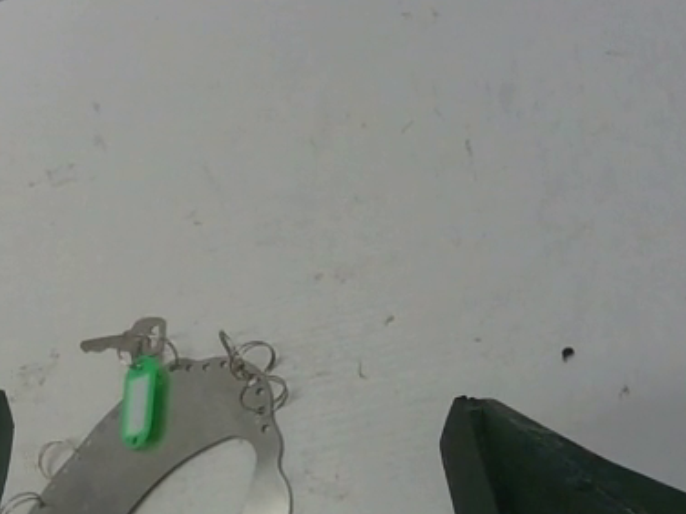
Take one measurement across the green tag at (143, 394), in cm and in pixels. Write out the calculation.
True size ≈ 4.8 cm
Edges: (138, 448), (147, 357)
Size in the image = √((147 - 138)² + (448 - 357)²) = 91 px
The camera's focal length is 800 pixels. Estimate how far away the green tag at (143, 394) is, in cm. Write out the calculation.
Depth = focal length · true size / size in the image = 800 · 4.8 / 91 = 42.2 cm
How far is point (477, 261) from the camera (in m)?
0.375
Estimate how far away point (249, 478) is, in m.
0.370
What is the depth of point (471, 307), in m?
0.365
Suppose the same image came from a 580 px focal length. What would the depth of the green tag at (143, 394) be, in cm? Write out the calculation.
Depth = focal length · true size / size in the image = 580 · 4.8 / 91 = 30.6 cm
